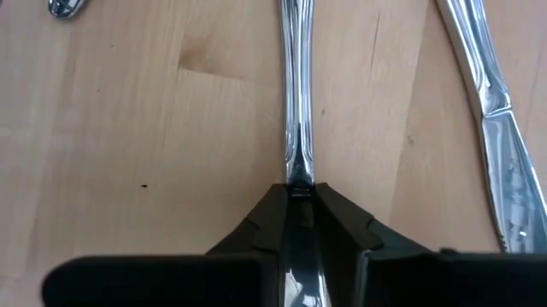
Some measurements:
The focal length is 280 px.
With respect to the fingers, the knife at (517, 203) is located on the right.
